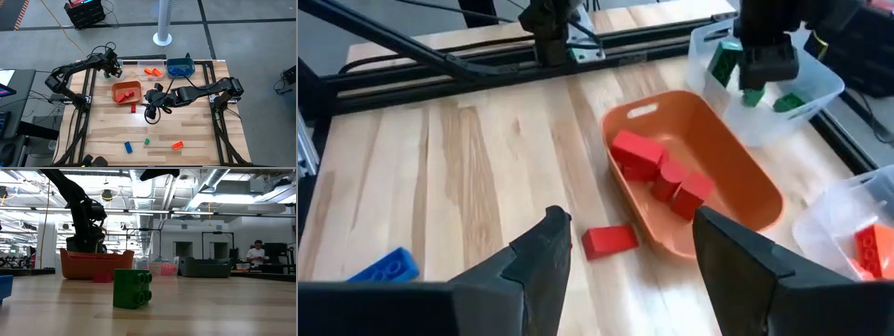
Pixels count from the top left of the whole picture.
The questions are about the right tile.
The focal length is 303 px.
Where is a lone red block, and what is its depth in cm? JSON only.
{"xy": [610, 240], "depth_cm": 35.4}
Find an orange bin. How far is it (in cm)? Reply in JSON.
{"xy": [745, 201], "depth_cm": 36.8}
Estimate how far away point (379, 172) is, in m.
0.41
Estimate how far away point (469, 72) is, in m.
0.47
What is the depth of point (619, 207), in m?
0.40
